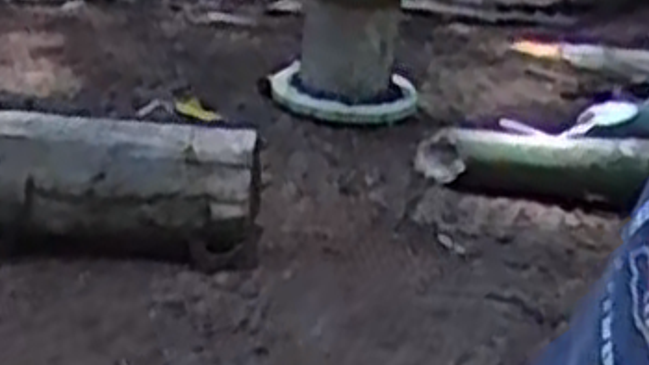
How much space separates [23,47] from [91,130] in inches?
23.49

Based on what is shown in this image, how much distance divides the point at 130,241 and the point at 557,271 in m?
0.425

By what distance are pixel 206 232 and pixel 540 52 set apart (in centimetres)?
77.7

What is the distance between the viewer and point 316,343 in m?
1.195

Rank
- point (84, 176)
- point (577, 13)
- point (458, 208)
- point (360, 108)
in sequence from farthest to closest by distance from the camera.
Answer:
point (577, 13) → point (360, 108) → point (458, 208) → point (84, 176)

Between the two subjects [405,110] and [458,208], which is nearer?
[458,208]

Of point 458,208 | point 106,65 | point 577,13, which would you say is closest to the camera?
point 458,208

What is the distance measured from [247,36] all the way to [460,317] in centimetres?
82.7

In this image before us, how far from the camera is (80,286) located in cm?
125.9

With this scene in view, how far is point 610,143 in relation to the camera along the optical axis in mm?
1526

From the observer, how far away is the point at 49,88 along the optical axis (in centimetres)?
179.6

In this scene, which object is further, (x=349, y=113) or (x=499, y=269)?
(x=349, y=113)

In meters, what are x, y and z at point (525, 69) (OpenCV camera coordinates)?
(0.271, -0.153, 1.881)

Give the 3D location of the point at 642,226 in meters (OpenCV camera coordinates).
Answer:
(0.072, 0.010, 0.319)

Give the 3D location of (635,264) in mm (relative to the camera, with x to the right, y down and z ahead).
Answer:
(71, 19, 321)

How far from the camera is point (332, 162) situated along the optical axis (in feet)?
5.255

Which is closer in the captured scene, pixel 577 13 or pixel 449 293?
pixel 449 293

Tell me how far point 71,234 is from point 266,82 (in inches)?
21.03

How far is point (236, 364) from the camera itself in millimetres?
1164

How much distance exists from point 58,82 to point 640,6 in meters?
0.939

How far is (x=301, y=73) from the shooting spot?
1.741 meters

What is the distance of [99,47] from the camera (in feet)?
6.377

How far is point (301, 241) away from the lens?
1402mm
